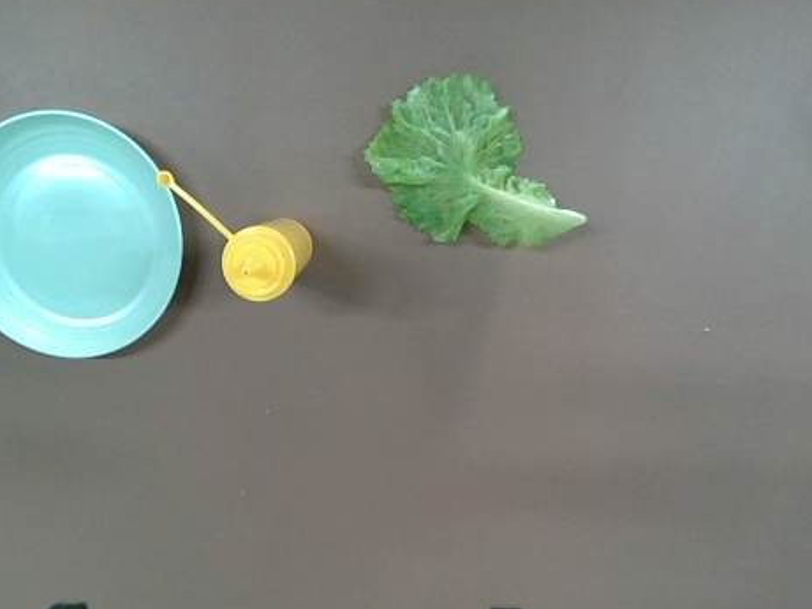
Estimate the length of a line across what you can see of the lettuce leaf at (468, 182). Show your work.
Real size ≈ 14.3 cm
Edges: (407, 94), (512, 244)
Size in pixels = √((512 - 407)² + (244 - 94)²) = 183 px
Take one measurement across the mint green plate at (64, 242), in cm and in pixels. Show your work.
Real size ≈ 19.8 cm
Edges: (64, 111), (64, 356)
Size in pixels = 356 - 111 = 245 px
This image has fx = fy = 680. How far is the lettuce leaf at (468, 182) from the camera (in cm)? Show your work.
Depth = focal length · real size / size in pixels = 680 · 14.3 / 183 = 53.1 cm
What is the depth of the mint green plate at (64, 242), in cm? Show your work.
Depth = focal length · real size / size in pixels = 680 · 19.8 / 245 = 55.0 cm
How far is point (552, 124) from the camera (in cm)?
53.5
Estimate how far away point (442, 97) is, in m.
0.53
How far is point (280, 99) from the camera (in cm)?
54.1
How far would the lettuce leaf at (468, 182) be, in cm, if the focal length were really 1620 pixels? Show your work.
Depth = focal length · real size / size in pixels = 1620 · 14.3 / 183 = 126.6 cm
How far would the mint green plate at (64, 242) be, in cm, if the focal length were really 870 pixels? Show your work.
Depth = focal length · real size / size in pixels = 870 · 19.8 / 245 = 70.3 cm
